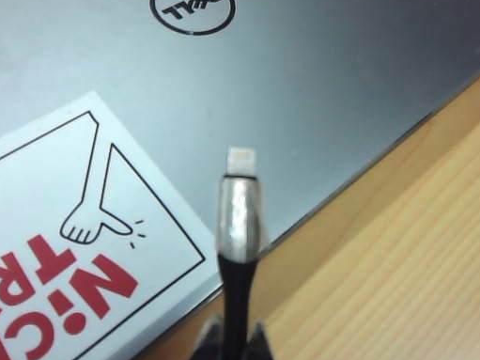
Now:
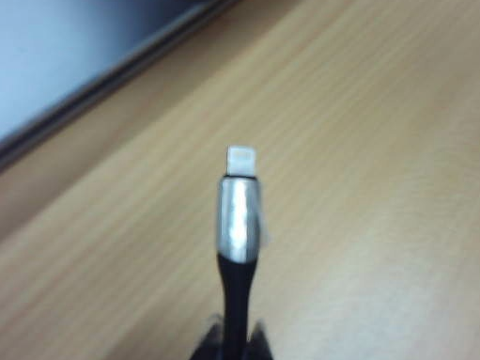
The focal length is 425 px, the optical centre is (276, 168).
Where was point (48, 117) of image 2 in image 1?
[314, 213]
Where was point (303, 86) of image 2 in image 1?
out of view
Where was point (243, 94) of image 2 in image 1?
[453, 195]
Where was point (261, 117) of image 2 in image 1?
[470, 218]
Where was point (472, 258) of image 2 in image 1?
out of view
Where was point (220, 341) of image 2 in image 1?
on the gripper
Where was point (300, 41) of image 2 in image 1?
out of view
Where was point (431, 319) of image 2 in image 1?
out of view
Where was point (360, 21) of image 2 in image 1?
out of view
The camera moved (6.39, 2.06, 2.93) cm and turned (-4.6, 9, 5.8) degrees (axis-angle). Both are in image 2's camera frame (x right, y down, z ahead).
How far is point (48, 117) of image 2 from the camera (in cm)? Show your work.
Match in image 1: (314, 213)
Lens distortion: small
Corrected for the turn = (314, 213) rotated by (4.6, -9, -5.8) degrees = (250, 178)
Parallax in x = 250 - 48 = 202 px
Pixels from centre = 250 - 276 = -26 px
Depth = (focal length * move right - pixels from centre * move ahead) / parallax = (425 * 6.39 - (-26) * 2.93) / 202 = (2715.75 - (-76.18)) / 202 = 2791.93 / 202 = 13.8 cm
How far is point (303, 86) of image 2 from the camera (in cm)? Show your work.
Match in image 1: out of view, so can't triangulate
Depth by eye: about 19.0 cm
